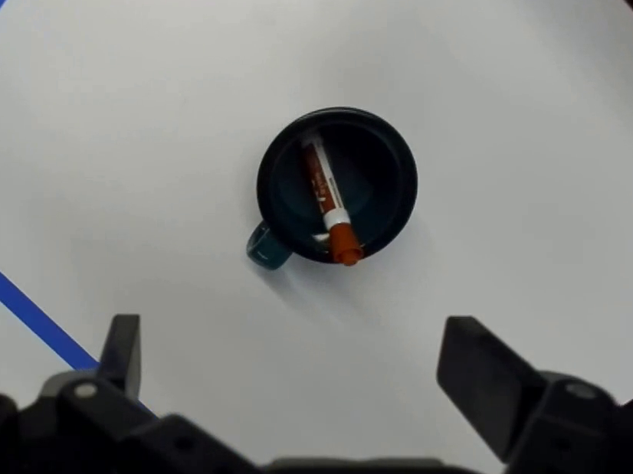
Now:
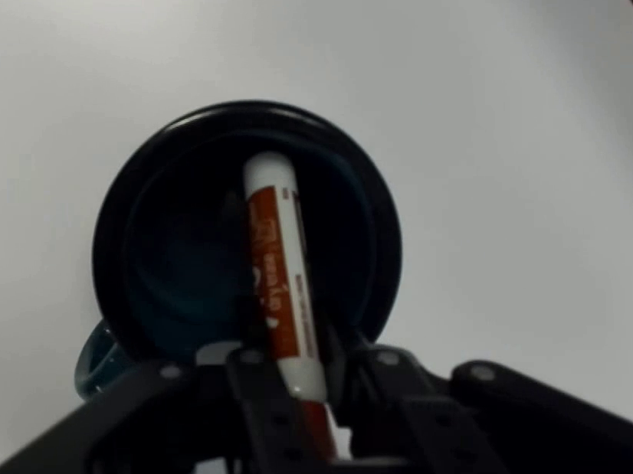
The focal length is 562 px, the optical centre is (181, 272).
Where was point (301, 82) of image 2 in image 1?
[383, 76]
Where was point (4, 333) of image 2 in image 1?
[206, 231]
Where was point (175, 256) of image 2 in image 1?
[302, 186]
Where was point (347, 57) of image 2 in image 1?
[413, 59]
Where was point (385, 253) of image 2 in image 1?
[407, 180]
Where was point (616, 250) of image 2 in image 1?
[621, 175]
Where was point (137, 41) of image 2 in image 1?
[281, 62]
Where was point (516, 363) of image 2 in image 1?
[541, 255]
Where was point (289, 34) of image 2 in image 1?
[374, 48]
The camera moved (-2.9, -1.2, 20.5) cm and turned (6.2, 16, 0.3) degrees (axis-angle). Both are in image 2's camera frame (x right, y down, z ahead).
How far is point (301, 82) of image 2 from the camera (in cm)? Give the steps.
Match in image 1: (383, 76)
Lens distortion: small
Without the rotation = (383, 76) rotated by (-6.2, -16, -0.3) degrees = (214, 151)
Shift in x = 214 - 301 = -87 px
Pixels from centre = 214 - 181 = 33 px
Depth = (focal length * move right - pixels from centre * move ahead) / shift = (562 * (-2.9) - 33 * 20.5) / (-87) = (-1629.8 - 676.5) / (-87) = -2306.3 / (-87) = 26.5 cm
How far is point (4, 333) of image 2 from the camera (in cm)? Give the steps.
Match in image 1: (206, 231)
Lens distortion: small
Without the rotation = (206, 231) rotated by (-6.2, -16, -0.3) degrees = (46, 292)
Shift in x = 46 - 4 = 42 px
Pixels from centre = 46 - 181 = -135 px
Depth = (focal length * move right - pixels from centre * move ahead) / shift = (562 * (-2.9) - (-135) * 20.5) / 42 = (-1629.8 - (-2767.5)) / 42 = 1137.7 / 42 = 27.1 cm
